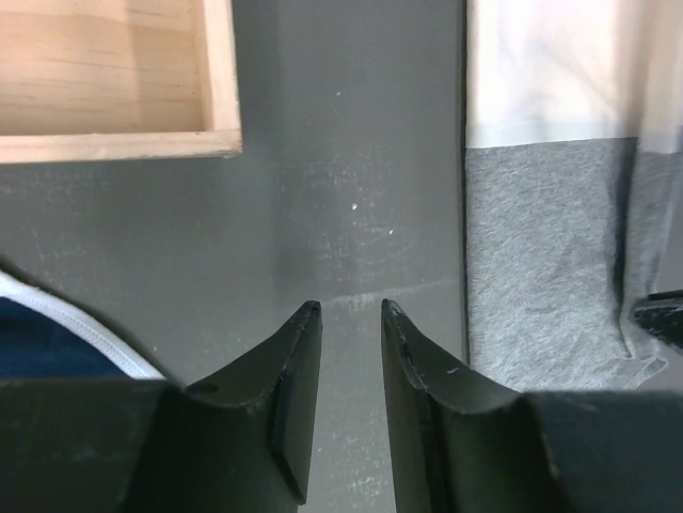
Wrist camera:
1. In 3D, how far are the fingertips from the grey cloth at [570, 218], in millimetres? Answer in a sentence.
The gap between the jaw tips and the grey cloth at [570, 218] is about 145mm.
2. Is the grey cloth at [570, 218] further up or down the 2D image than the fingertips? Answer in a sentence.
The grey cloth at [570, 218] is further up in the 2D image.
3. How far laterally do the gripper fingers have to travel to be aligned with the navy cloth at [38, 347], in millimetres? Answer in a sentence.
The sideways correction needed to align the end effector with the navy cloth at [38, 347] is 106mm to the left.
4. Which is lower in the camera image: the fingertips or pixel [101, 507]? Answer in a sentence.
In the camera image, pixel [101, 507] appears lower than the fingertips.
